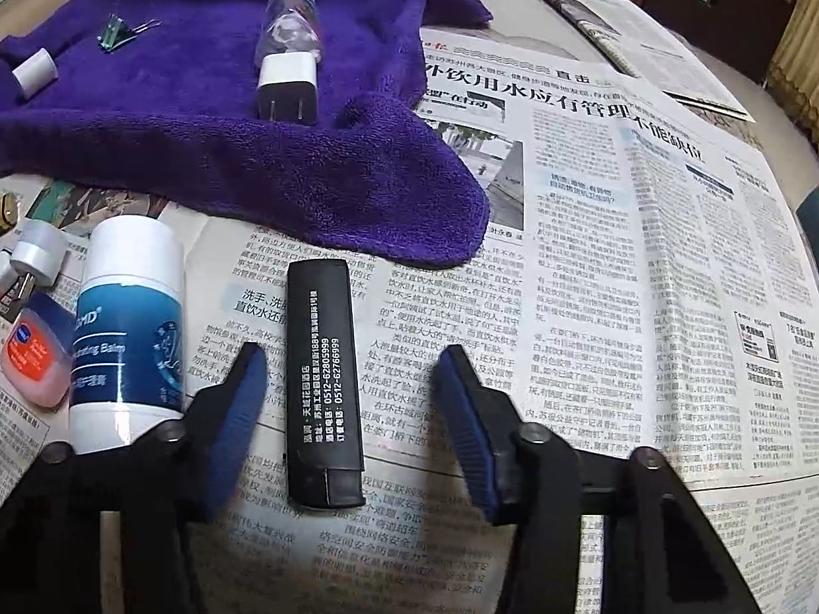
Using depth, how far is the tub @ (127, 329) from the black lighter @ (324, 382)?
5.8 centimeters.

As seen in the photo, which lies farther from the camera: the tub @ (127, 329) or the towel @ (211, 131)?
The towel.

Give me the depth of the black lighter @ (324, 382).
11.2 centimeters.

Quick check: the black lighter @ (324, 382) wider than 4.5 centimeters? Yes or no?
No.

